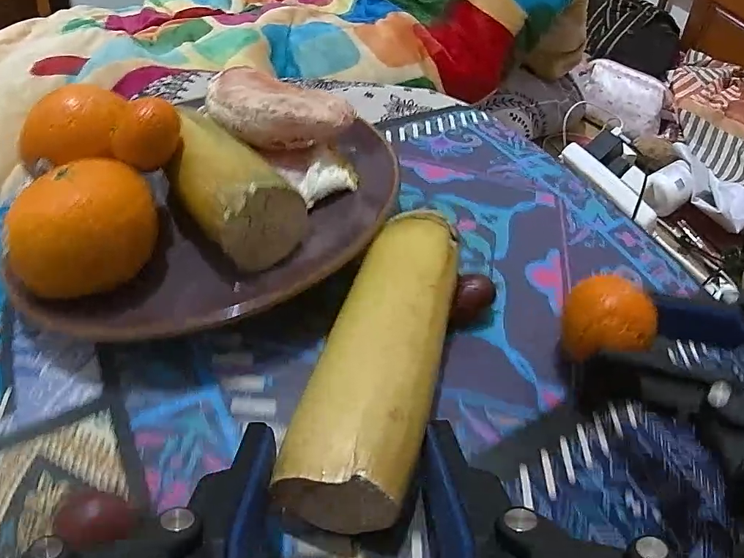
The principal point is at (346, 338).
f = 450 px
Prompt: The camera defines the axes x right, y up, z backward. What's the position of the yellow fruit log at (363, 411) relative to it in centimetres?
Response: [0.3, -2.1, -10.4]

